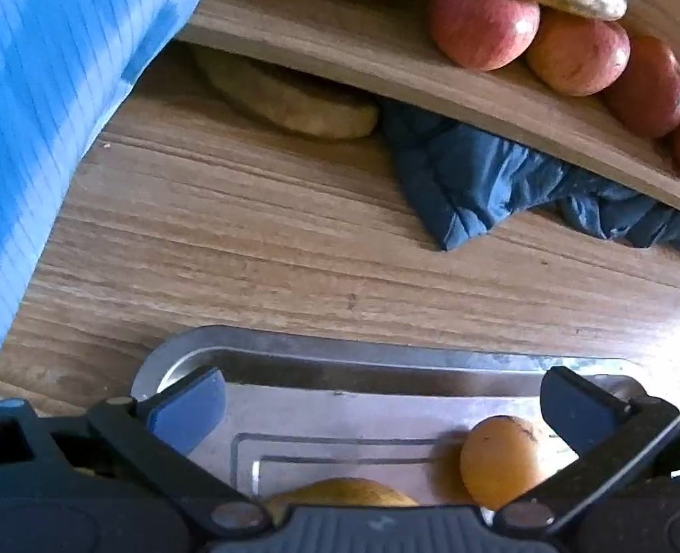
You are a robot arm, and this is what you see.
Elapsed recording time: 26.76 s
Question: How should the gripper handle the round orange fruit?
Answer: It should close gently around the sides of the fruit and apply only light pressure to avoid bruising it.

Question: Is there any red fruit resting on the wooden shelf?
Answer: Yes, there is.

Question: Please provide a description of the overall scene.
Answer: A dark gripper with two blue-padded fingers is positioned over a metal tray containing a round orange fruit and another yellowish-brown item. Behind the tray is a wood-grain surface, with a raised wooden shelf holding several red fruits at the upper right. A bright blue striped fabric hangs at the upper left, and a darker blue fabric lies beneath the shelf.

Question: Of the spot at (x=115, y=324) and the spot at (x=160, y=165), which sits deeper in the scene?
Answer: spot at (x=160, y=165)

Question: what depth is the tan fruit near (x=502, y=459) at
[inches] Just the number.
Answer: 7.9

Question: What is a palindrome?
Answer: A palindrome is a word or phrase that reads the same forwards and backwards, such as "level".

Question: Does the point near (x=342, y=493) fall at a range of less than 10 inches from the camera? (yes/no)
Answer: yes

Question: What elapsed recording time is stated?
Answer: 26.76 s

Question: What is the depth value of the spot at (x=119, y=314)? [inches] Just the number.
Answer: 8.2

